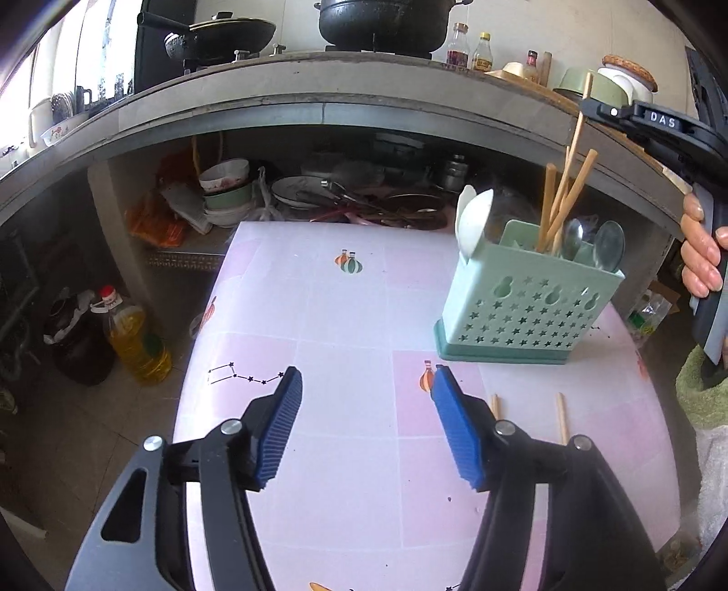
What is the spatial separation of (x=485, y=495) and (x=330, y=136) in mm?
907

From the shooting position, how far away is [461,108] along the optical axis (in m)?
0.291

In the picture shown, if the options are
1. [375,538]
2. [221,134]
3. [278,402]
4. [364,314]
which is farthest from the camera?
[221,134]

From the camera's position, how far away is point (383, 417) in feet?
0.766

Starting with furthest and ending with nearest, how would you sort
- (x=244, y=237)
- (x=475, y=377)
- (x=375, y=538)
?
(x=244, y=237) → (x=475, y=377) → (x=375, y=538)

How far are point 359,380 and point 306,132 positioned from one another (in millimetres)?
813

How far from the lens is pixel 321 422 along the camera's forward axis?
22.4 cm

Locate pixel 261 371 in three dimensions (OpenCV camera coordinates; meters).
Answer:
(-0.100, 0.063, 0.252)

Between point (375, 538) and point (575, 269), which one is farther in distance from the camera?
point (575, 269)

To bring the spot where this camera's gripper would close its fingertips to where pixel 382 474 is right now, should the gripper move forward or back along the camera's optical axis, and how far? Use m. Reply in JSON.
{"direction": "forward", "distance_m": 0.065}

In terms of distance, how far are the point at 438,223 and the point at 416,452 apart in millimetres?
554

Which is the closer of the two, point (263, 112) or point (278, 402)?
point (278, 402)

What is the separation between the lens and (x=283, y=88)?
0.290m

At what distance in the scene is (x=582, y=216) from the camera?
0.560 metres

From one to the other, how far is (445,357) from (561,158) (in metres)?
0.392

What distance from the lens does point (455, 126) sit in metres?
0.343

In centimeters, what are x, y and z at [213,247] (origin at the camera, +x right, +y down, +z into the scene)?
(-37.7, -14.6, 61.7)

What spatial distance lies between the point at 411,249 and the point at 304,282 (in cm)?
18.1

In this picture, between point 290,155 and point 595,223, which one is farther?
point 290,155

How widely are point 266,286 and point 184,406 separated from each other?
0.594 ft

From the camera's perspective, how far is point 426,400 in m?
0.250

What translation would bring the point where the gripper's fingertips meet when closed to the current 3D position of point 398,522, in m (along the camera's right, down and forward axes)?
(0.026, 0.130, 0.035)

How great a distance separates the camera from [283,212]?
611 millimetres

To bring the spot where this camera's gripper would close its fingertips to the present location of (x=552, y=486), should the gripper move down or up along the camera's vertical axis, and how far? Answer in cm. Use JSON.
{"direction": "down", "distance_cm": 1.8}

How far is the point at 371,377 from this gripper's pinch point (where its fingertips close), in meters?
0.137

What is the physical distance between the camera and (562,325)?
24.8cm

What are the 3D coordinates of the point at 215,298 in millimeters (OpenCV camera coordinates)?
(-196, -10, 332)
